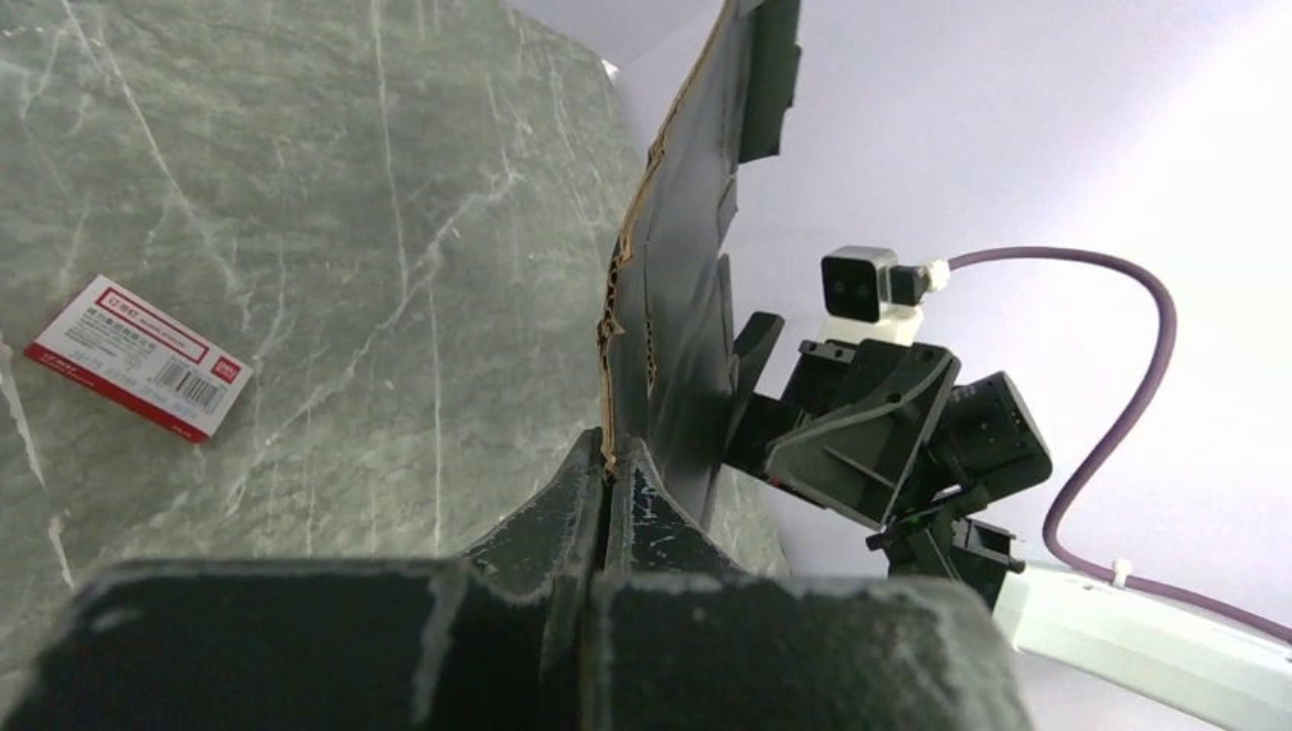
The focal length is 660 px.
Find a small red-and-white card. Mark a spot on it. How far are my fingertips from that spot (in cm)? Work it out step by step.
Where the fingertips would meet: at (617, 447), depth ~ 14.9 cm
Small red-and-white card: at (139, 358), depth ~ 26.5 cm
Ahead = object depth - fingertip depth = 26.5 - 14.9 = 11.6 cm
Right of the fingertips ~ -19.9 cm
Down from the fingertips ~ -2.2 cm
Straight-line distance = sqrt(ahead**2 + right**2 + down**2) = sqrt(11.6**2 + (-19.9)**2 + (-2.2)**2) = 23.1 cm
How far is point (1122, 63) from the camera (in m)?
0.59
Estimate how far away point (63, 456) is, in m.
0.25
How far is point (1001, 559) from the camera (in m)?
0.40
